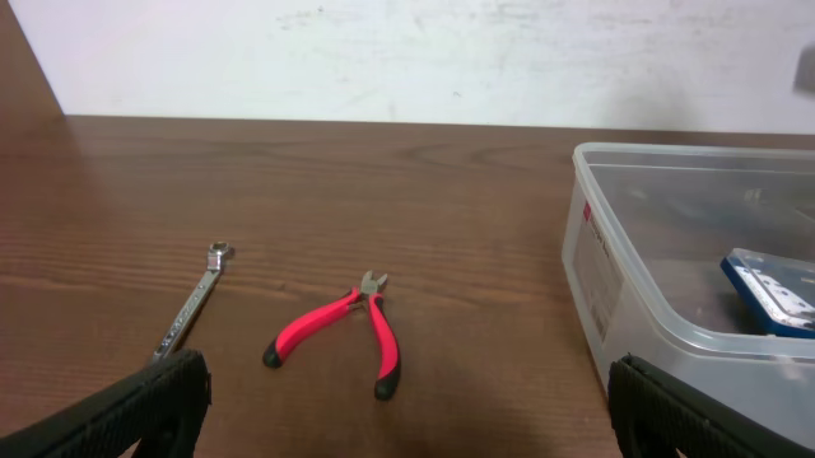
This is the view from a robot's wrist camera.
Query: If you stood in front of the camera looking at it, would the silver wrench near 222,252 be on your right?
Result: Yes.
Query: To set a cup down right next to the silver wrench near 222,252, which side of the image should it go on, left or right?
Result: Left.
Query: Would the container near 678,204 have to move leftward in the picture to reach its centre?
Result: Yes.
